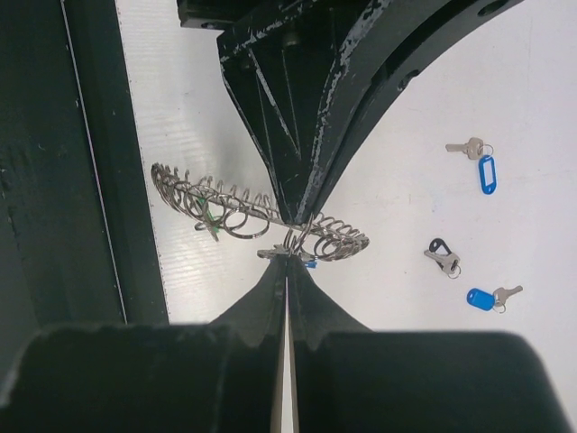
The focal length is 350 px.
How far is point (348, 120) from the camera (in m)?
0.13
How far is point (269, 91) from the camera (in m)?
0.14
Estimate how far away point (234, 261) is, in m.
0.33
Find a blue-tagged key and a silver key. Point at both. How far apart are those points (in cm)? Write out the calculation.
Blue-tagged key: pixel (488, 171), depth ≈ 41.9 cm
Silver key: pixel (471, 148), depth ≈ 40.6 cm
Offset in the image plane ≈ 3.7 cm
Depth offset = 41.9 - 40.6 = 1.3 cm
Straight-line distance = √(offset in the image plane² + depth offset²) = √(3.7² + 1.3²) = 3.9 cm
